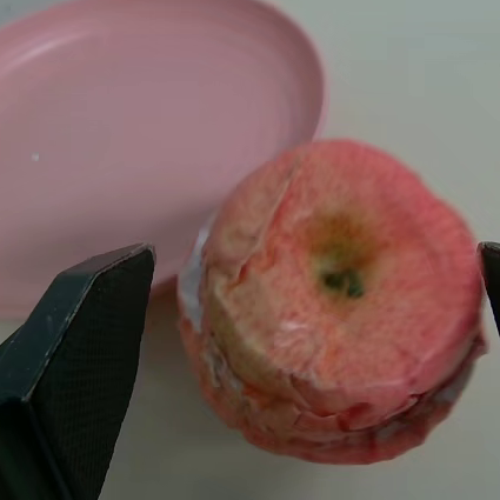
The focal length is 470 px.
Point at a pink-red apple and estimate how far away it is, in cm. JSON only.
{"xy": [330, 288], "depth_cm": 8.8}
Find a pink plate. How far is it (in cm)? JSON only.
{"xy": [4, 164], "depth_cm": 21.0}
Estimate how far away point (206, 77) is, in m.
0.23
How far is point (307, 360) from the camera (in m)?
0.08
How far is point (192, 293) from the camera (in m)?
0.09
